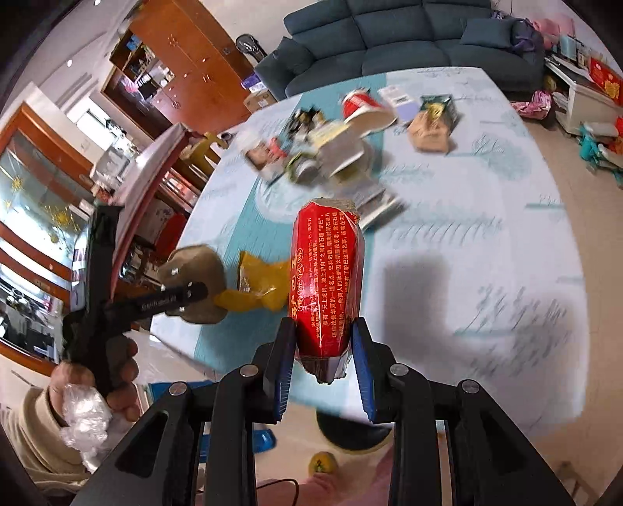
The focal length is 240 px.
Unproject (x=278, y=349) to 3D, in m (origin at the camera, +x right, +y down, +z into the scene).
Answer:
(-0.017, 0.031, 0.088)

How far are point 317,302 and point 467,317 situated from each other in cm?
13.2

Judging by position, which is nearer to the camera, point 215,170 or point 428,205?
point 428,205

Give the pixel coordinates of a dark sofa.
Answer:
(409, 51)

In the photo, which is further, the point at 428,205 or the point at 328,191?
the point at 328,191

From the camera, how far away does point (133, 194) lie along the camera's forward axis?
87.6cm

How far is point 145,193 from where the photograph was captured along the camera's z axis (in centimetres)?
93.7

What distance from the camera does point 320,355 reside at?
0.10 m

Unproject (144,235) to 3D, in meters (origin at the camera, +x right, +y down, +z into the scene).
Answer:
(-1.395, -0.255, 1.477)

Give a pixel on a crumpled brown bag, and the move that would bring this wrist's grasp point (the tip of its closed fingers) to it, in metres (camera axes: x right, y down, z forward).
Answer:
[428,132], offset (0.124, -0.196, 0.101)

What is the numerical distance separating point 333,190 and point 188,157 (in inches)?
64.94

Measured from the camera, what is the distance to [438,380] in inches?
5.92

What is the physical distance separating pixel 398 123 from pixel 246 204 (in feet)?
0.85

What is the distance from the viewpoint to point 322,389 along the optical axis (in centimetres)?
18.3

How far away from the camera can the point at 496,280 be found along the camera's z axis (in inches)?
6.31

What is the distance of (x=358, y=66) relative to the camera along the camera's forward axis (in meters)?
1.19

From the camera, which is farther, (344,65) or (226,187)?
(344,65)

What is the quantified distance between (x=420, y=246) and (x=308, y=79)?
5.799ft

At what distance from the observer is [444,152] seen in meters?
0.23

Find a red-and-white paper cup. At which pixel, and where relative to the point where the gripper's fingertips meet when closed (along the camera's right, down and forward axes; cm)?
(362,109), offset (5.5, -26.0, 15.2)
